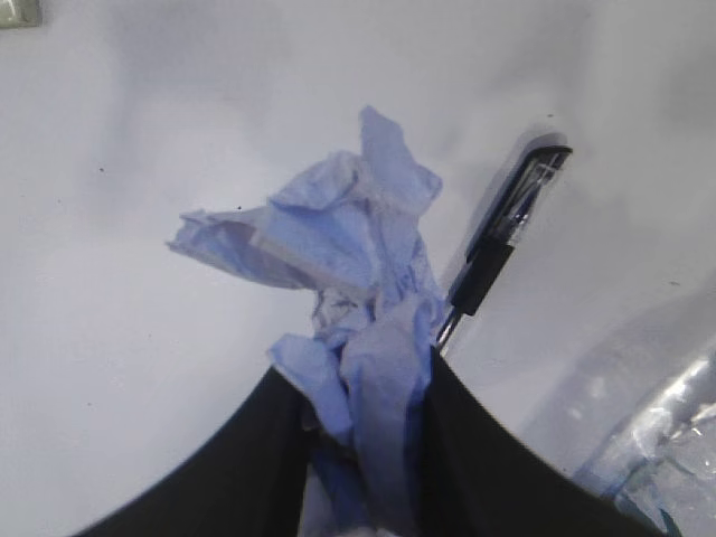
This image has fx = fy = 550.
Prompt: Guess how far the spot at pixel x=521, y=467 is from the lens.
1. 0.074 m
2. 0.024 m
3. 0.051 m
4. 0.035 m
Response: 1. 0.074 m

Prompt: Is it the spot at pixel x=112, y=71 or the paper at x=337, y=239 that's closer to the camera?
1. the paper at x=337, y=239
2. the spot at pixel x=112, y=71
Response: 1. the paper at x=337, y=239

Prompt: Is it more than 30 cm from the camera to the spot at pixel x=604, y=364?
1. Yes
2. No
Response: 2. No

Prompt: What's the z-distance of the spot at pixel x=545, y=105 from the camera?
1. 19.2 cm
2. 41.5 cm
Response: 1. 19.2 cm

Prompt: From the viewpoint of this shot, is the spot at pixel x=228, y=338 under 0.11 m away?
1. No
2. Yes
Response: 1. No

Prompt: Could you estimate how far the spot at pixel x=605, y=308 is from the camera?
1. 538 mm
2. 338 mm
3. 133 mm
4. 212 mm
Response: 4. 212 mm

